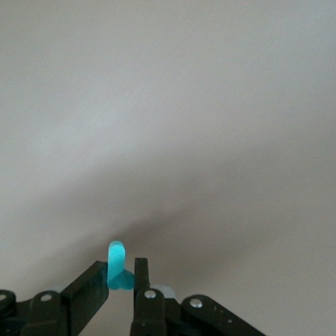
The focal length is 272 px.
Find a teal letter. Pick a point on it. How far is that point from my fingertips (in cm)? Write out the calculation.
Where the fingertips would meet: pixel (117, 273), depth ~ 16.4 cm
Teal letter: pixel (116, 265), depth ~ 15.3 cm
Forward = object depth - fingertip depth = 15.3 - 16.4 = -1.1 cm
Right of the fingertips ~ 0.0 cm
Down from the fingertips ~ -0.9 cm
Straight-line distance = sqrt(forward**2 + right**2 + down**2) = sqrt((-1.1)**2 + 0.0**2 + (-0.9)**2) = 1.4 cm
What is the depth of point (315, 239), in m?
0.264
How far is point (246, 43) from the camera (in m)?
0.248
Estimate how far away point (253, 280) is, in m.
0.262
